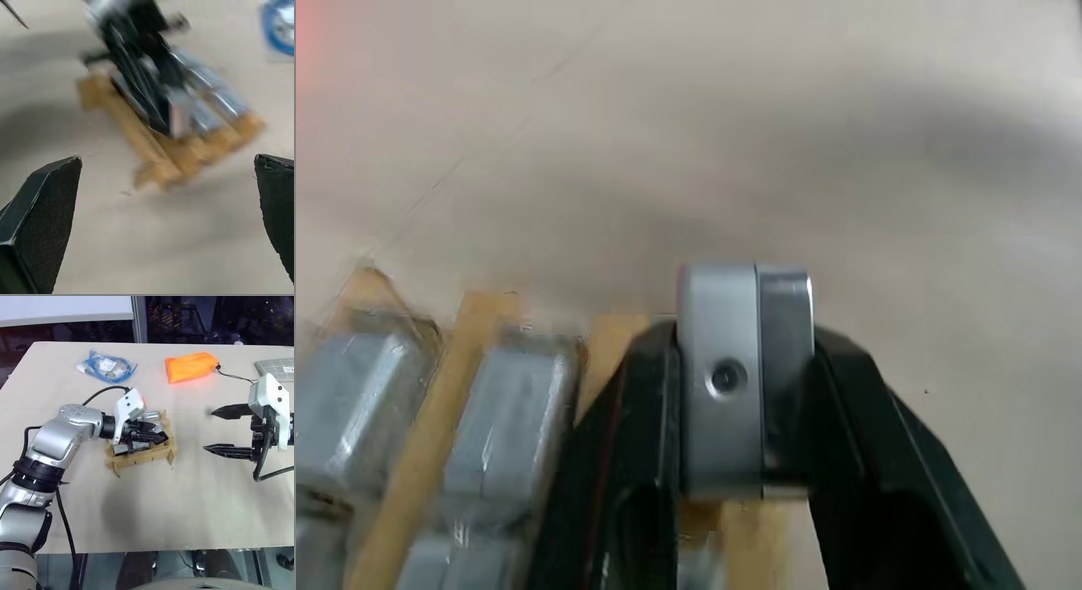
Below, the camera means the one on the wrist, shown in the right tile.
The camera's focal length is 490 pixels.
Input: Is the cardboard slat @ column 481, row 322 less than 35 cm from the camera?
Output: Yes.
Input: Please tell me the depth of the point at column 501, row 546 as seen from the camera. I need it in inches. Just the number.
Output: 4.2
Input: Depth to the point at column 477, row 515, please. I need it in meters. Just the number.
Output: 0.111
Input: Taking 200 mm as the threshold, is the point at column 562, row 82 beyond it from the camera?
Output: Yes.
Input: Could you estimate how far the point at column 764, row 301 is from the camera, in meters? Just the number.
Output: 0.081
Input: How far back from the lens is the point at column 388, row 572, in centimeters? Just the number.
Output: 11.0
